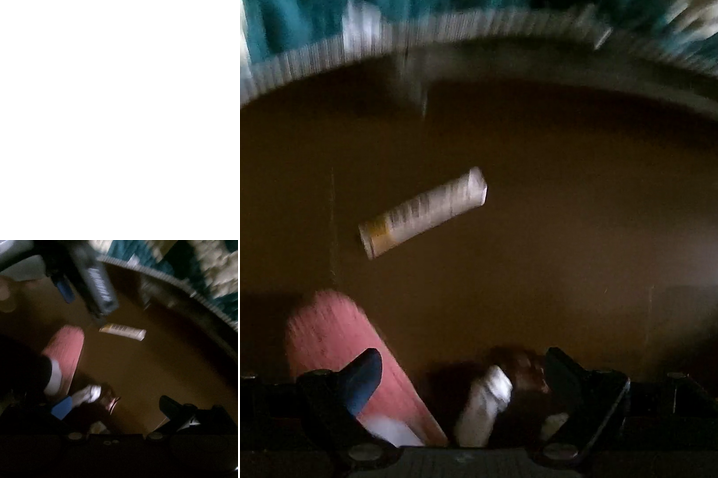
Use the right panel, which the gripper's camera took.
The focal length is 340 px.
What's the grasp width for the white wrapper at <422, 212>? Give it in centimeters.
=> 4.0 centimeters
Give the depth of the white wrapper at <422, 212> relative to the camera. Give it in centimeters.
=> 35.7 centimeters
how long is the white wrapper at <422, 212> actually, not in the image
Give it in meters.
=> 0.153 meters
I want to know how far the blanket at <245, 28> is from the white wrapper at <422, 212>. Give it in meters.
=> 0.267 meters
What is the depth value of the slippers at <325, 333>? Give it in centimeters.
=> 32.3 centimeters
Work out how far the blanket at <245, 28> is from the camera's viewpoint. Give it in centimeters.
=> 10.3 centimeters
